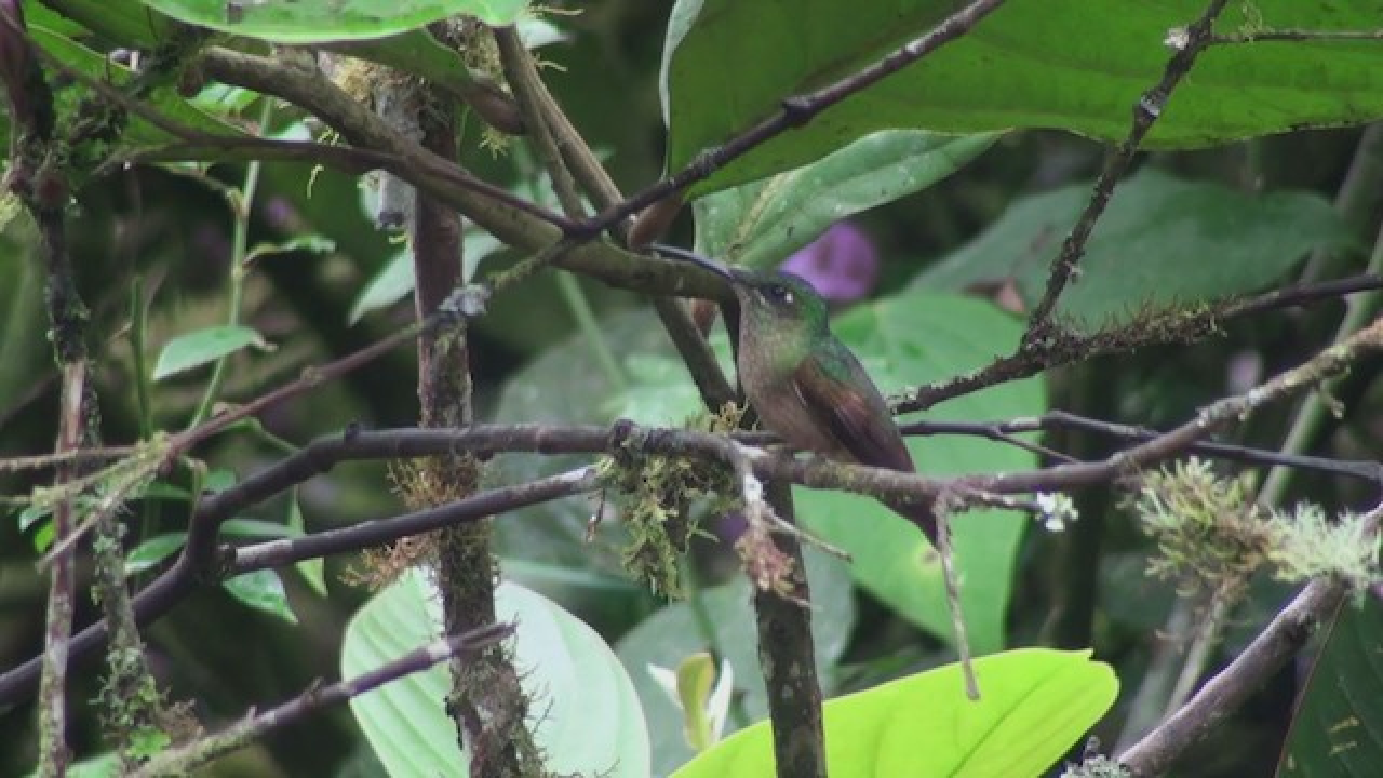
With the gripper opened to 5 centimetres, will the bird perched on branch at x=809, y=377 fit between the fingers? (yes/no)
Yes
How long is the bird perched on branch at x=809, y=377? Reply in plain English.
Approximately 10 centimetres.
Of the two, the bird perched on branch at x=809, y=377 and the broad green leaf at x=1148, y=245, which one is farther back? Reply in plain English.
The broad green leaf, I'd say.
